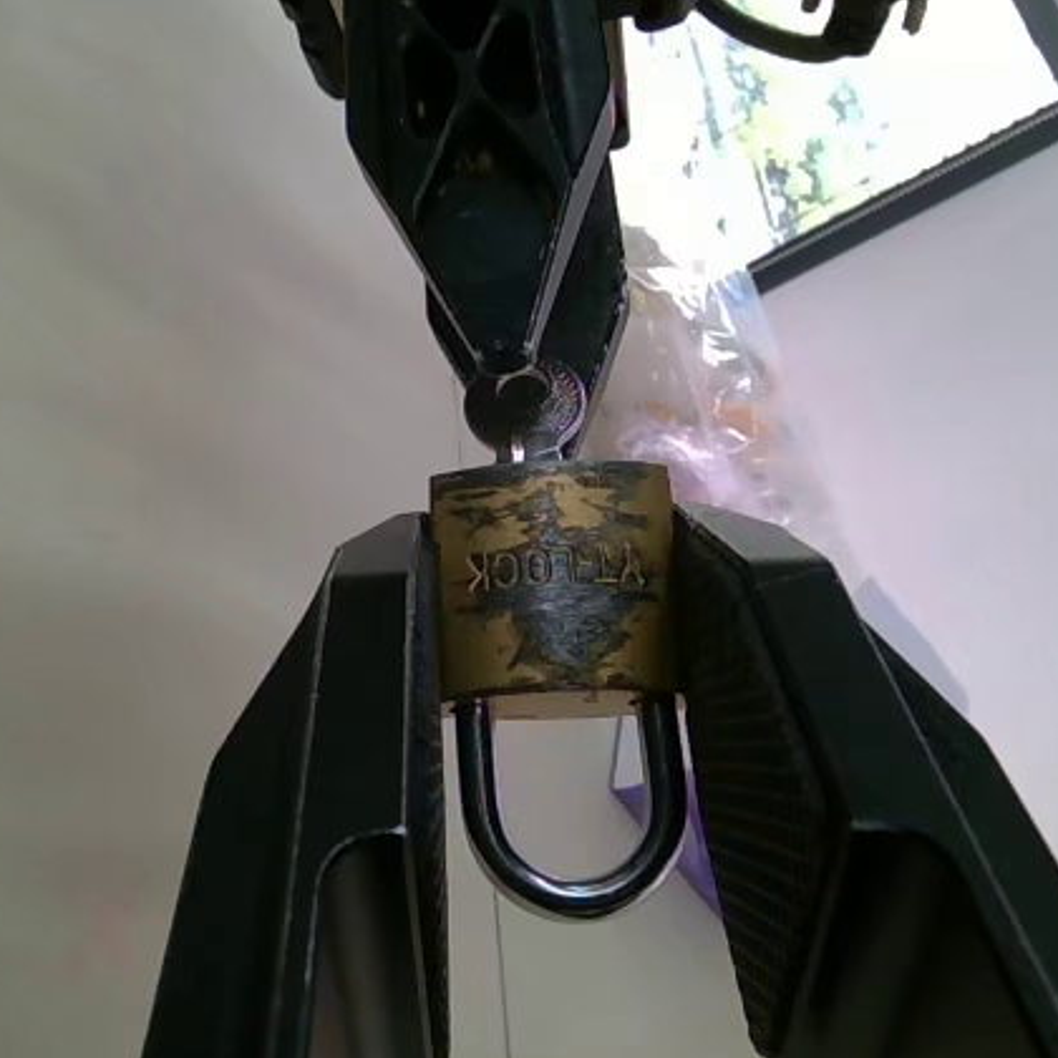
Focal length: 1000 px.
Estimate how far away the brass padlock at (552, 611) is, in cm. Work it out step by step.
Real size ≈ 2.4 cm
Edge pixels: (551, 462), (554, 716)
Size in pixels = √((554 − 551)² + (716 − 462)²) = 254 px
Distance from the camera = focal length × real size ÷ size in pixels = 1000 × 2.4 ÷ 254 = 9.4 cm
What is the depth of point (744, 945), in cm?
7.4
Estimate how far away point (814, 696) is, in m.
0.065
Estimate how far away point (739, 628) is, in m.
0.074
